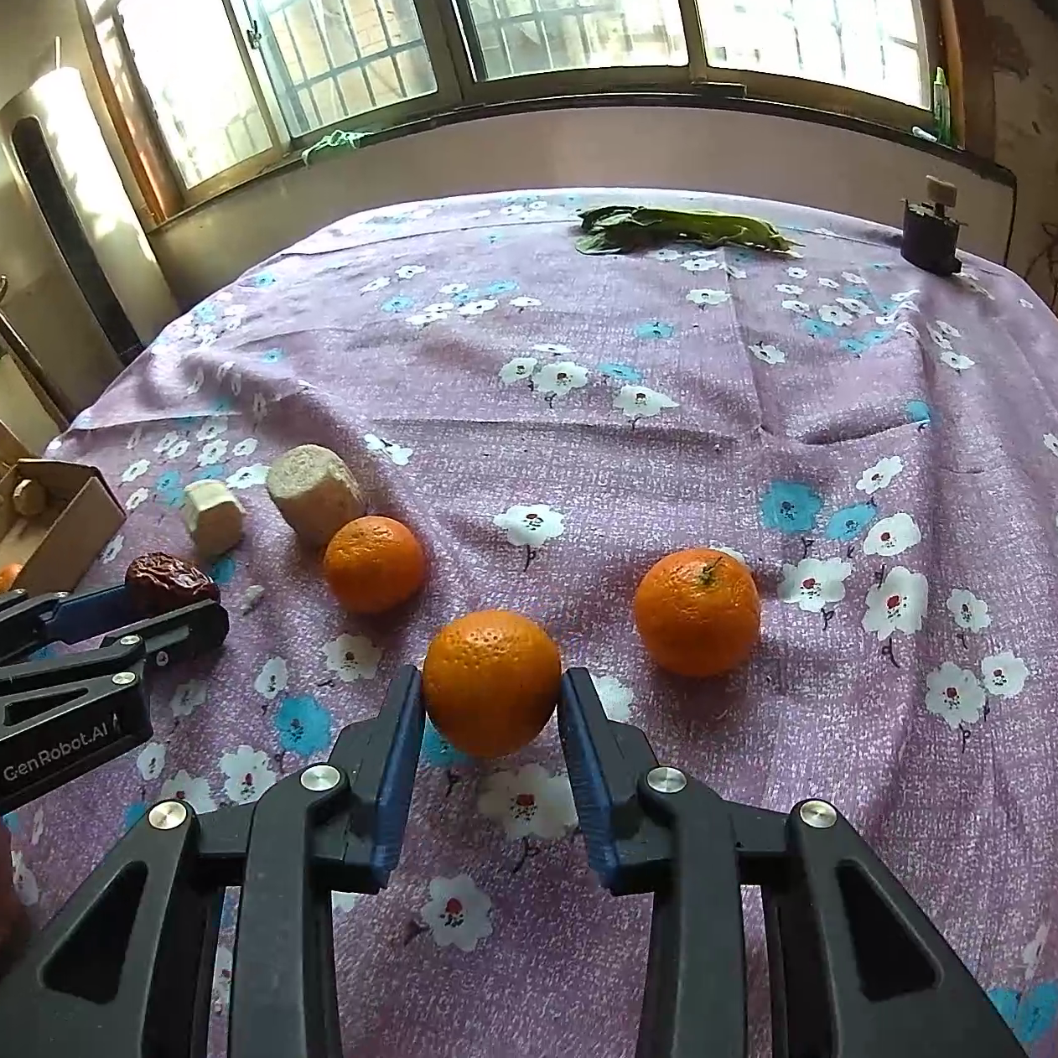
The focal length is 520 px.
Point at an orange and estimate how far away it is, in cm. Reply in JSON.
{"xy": [491, 666], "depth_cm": 11.1}
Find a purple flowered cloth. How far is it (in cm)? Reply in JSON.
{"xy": [887, 681], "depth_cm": 10.3}
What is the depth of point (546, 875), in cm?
11.3
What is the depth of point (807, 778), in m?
0.100
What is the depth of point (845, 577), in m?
0.136
